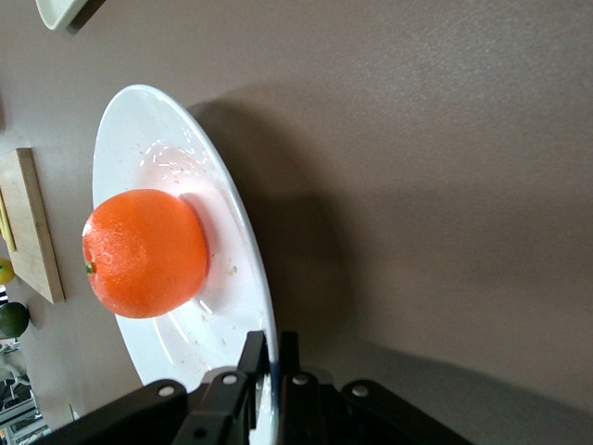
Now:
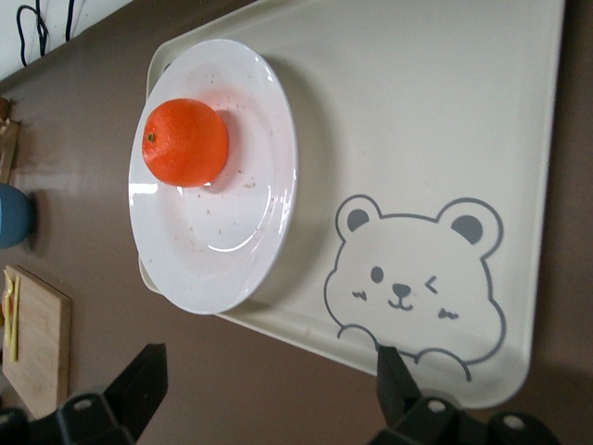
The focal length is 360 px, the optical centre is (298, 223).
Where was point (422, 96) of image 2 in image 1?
out of view
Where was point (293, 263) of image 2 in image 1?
out of view
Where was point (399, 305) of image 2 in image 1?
out of view
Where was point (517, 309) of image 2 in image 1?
out of view
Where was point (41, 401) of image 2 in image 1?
[36, 268]
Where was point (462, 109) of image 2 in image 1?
out of view
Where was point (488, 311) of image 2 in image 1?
out of view
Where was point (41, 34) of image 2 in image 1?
out of view
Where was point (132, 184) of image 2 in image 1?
out of view
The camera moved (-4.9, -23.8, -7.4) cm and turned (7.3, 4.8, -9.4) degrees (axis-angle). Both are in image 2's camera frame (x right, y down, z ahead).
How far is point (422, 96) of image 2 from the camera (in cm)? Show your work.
Same point in image 1: out of view, so can't triangulate
Depth ≈ 21.7 cm
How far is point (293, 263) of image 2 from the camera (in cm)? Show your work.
Same point in image 1: out of view, so can't triangulate
Depth ≈ 28.0 cm
